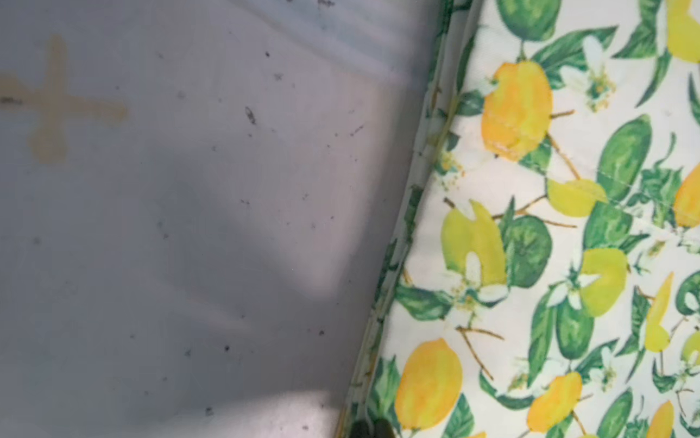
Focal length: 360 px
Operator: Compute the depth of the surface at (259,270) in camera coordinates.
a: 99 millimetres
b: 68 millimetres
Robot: a
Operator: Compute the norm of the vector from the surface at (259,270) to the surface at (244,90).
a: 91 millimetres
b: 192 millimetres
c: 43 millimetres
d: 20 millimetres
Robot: c
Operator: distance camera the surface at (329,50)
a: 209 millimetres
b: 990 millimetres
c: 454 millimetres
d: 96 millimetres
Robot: d
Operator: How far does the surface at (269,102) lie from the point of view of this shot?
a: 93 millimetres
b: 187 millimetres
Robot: a
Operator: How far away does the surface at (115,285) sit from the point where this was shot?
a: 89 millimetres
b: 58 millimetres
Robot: a
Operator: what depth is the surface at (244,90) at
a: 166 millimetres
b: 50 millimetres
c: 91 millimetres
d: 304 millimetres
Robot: c
